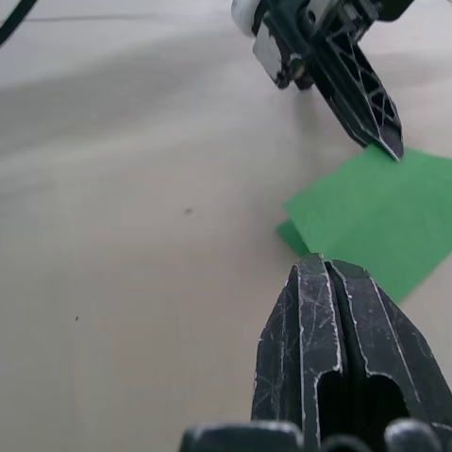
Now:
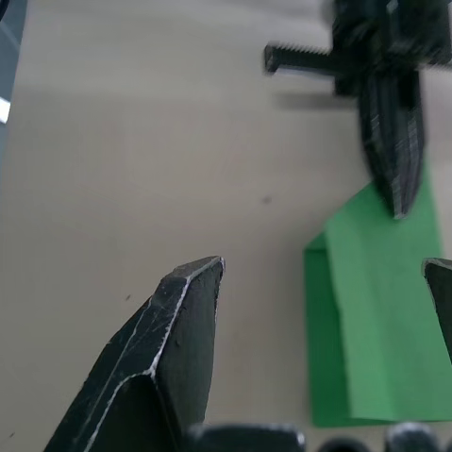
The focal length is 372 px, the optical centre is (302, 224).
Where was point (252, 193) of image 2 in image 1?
[194, 206]
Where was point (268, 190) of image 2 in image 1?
[208, 199]
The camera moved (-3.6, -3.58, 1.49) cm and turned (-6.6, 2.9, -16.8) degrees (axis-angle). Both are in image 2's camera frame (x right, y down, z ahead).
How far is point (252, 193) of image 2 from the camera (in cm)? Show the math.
Same point in image 1: (194, 206)
Lens distortion: small
With the camera's turn undone = (194, 206) rotated by (6.6, -2.9, 16.8) degrees = (188, 128)
Disparity in y = 128 - 193 = -65 px
Pixels from centre = 128 - 224 = -96 px
Depth = (focal length * move down - pixels from centre * move ahead) / disparity = (372 * (-3.58) - (-96) * 1.49) / (-65) = (-1331.76 - (-143.04)) / (-65) = -1188.72 / (-65) = 18.3 cm
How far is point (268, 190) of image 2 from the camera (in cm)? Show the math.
Same point in image 1: (208, 199)
Lens distortion: small
With the camera's turn undone = (208, 199) rotated by (6.6, -2.9, 16.8) degrees = (204, 125)
Disparity in y = 125 - 190 = -65 px
Pixels from centre = 125 - 224 = -99 px
Depth = (focal length * move down - pixels from centre * move ahead) / disparity = (372 * (-3.58) - (-99) * 1.49) / (-65) = (-1331.76 - (-147.51)) / (-65) = -1184.25 / (-65) = 18.2 cm
